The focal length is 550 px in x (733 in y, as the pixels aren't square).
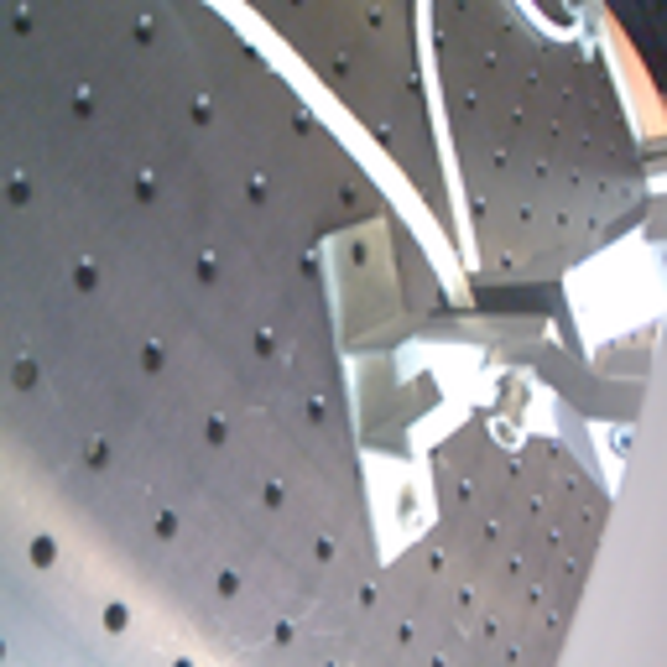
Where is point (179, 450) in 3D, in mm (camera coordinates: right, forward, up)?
(-41, 147, -25)

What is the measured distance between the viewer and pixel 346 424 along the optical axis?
0.181 meters

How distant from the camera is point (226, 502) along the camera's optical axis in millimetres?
155

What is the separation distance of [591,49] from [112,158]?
28.3cm

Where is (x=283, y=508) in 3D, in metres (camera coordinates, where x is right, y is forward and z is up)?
(-0.014, 0.166, -0.041)

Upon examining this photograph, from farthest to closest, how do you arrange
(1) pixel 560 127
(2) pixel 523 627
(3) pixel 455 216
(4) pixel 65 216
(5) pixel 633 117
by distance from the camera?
1. (5) pixel 633 117
2. (1) pixel 560 127
3. (2) pixel 523 627
4. (3) pixel 455 216
5. (4) pixel 65 216

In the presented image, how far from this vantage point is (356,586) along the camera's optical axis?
0.596 feet

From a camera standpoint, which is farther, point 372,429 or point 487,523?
point 487,523

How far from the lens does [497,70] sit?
9.30 inches

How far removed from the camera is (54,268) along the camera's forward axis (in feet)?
0.419

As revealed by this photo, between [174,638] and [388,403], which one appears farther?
[388,403]

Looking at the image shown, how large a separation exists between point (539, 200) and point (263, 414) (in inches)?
6.56

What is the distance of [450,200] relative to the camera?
0.213 meters

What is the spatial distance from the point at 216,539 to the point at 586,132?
0.262m

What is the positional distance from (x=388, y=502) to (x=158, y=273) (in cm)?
9.7

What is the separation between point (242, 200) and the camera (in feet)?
0.524

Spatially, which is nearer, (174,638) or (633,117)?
(174,638)

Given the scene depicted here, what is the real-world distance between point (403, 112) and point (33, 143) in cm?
13.1

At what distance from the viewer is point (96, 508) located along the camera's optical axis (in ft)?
0.435

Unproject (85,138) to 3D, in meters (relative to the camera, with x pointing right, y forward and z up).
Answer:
(-0.064, 0.132, 0.039)

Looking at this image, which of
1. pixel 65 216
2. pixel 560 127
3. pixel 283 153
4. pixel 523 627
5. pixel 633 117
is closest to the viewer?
pixel 65 216

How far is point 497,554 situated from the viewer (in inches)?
8.99

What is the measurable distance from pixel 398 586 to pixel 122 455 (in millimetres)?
108
